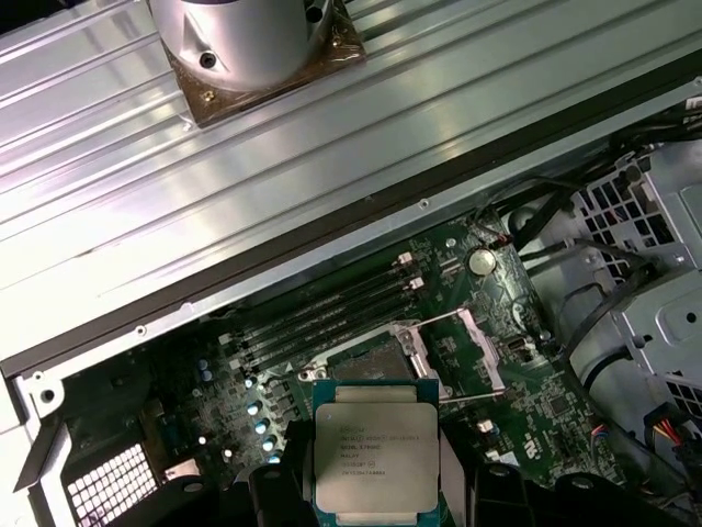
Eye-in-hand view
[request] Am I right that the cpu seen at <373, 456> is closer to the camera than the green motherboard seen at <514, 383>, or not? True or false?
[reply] true
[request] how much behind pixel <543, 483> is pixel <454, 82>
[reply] About 5.3 cm further away.
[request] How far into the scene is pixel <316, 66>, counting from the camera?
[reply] Approximately 37.1 cm.
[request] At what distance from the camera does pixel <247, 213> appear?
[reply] It's roughly 37.0 cm from the lens.
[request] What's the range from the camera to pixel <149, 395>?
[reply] 31.3 cm.
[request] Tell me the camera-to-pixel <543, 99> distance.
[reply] That's 37.0 cm.
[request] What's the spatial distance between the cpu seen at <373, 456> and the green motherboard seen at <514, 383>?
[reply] About 21.9 cm.
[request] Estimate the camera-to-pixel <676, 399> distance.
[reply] Somewhere near 32.9 cm.
